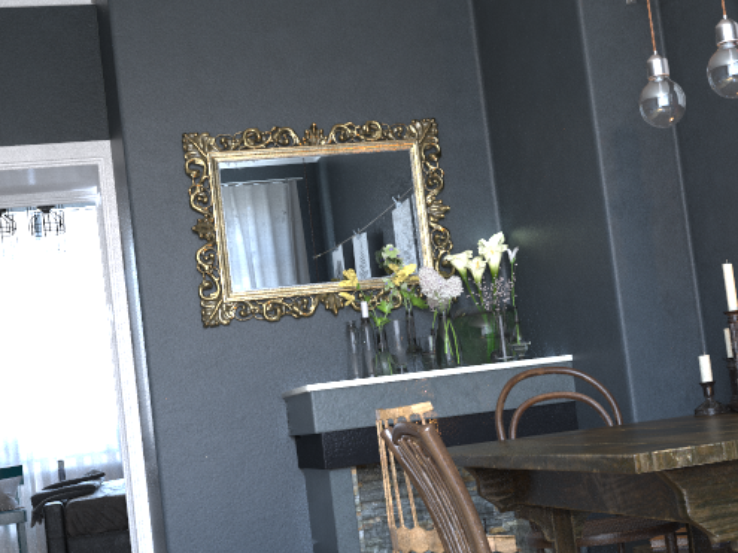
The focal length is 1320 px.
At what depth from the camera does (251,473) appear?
5165 millimetres

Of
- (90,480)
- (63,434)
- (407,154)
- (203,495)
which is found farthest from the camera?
(63,434)

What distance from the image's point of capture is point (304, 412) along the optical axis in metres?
4.80

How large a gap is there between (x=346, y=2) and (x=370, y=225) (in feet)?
3.08

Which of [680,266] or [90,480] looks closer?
[680,266]

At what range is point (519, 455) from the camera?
2588 millimetres

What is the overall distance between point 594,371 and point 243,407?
1407 millimetres

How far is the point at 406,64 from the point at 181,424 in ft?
5.70

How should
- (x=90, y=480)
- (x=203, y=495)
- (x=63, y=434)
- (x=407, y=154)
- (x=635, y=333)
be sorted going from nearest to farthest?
(x=635, y=333)
(x=203, y=495)
(x=407, y=154)
(x=90, y=480)
(x=63, y=434)

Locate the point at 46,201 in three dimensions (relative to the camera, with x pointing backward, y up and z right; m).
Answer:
(-7.19, 0.40, -1.72)

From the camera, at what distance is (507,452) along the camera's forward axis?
2.75 meters

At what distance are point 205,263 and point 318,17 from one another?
3.71ft

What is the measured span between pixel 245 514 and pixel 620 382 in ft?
5.29

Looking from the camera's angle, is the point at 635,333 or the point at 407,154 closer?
the point at 635,333

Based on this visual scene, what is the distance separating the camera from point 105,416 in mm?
10597

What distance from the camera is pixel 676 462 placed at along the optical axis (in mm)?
2056

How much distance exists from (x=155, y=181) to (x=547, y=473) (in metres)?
2.57

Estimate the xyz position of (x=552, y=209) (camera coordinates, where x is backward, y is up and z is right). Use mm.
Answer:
(-4919, 250, 686)

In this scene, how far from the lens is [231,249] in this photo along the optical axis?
524 centimetres

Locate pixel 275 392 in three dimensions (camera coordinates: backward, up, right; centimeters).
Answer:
(-523, -46, -37)

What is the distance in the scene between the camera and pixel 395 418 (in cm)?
302

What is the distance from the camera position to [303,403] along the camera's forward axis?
4812mm

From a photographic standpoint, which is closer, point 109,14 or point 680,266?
point 680,266
